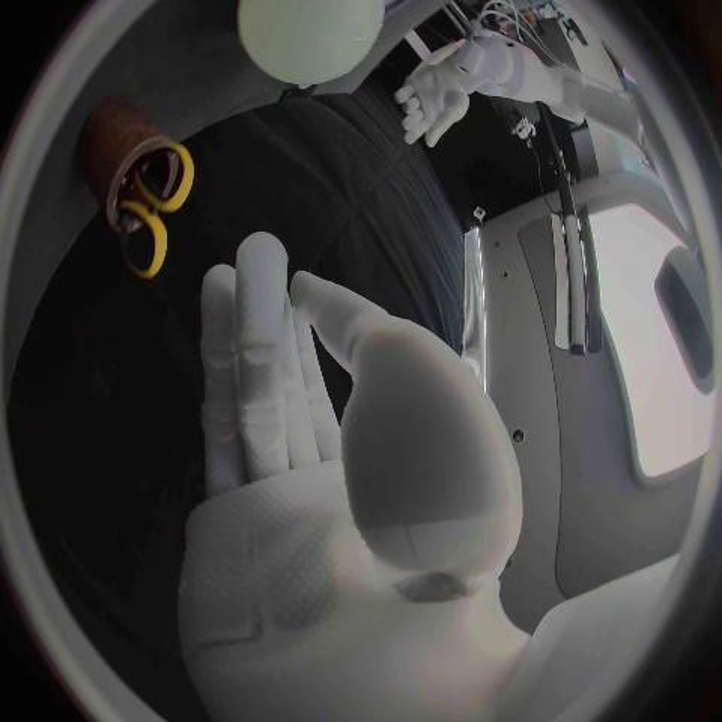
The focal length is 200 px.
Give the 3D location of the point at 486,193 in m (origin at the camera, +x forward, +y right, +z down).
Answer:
(1.983, 1.712, -1.743)

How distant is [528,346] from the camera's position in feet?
4.042

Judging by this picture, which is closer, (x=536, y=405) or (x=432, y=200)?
(x=536, y=405)

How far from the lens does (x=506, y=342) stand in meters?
1.403

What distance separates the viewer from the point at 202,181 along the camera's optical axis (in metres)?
0.422

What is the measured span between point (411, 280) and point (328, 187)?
654 mm

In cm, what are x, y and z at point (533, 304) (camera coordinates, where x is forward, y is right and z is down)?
(132.1, 152.5, -37.9)

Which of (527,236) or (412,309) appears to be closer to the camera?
(412,309)

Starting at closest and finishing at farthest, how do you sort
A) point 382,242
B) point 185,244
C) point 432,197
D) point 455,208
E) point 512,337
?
1. point 185,244
2. point 382,242
3. point 512,337
4. point 432,197
5. point 455,208

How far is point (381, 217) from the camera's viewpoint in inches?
40.69

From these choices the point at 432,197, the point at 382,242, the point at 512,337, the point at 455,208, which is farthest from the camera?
the point at 455,208

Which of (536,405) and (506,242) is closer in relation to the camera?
(536,405)

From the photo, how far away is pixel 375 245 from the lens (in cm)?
96.0

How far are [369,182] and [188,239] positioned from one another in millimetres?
969

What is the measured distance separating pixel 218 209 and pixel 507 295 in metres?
2.153

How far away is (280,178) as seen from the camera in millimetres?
614

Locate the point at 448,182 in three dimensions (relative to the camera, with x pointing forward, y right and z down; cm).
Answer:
(210.6, 122.3, -185.6)

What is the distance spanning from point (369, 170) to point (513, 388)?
1531mm

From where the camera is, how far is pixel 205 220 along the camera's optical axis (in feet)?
1.428

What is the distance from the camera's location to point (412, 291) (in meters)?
1.175

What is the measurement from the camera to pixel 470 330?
1729 mm

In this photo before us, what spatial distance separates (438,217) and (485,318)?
0.926 m

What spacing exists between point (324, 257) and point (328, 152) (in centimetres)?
51.5
